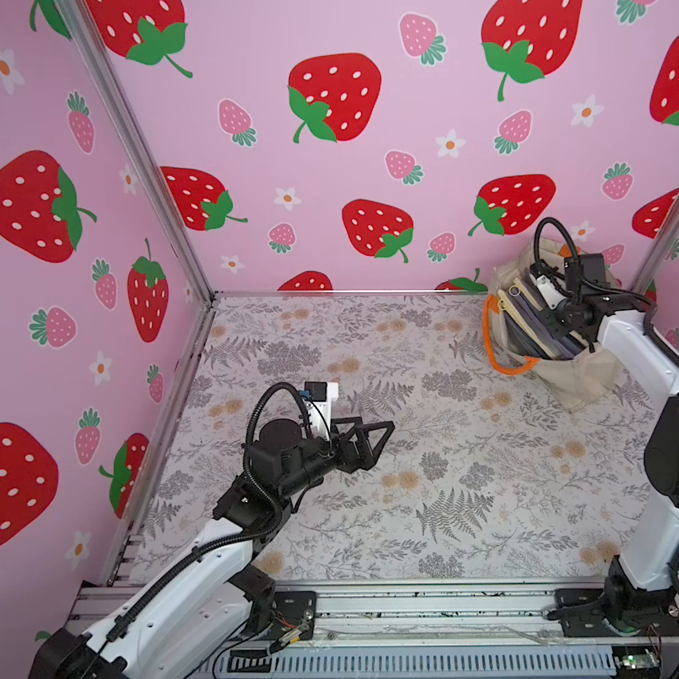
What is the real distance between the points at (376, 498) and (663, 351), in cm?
57.4
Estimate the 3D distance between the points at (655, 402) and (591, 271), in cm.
25.3
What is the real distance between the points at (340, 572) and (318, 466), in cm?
26.2
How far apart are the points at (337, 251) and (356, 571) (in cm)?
74.9
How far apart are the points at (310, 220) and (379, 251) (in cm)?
19.0
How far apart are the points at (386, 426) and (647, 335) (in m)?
0.403
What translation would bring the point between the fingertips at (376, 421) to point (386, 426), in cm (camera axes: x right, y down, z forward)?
1.8, -0.2, -5.1
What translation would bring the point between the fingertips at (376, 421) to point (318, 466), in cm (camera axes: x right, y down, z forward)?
-8.2, 4.9, -9.8
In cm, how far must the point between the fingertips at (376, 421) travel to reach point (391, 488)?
20.3
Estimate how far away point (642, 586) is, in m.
0.634
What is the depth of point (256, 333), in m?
1.154
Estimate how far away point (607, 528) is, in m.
0.848
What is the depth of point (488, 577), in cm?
79.8
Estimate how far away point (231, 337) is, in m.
1.143
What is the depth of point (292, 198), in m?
1.056
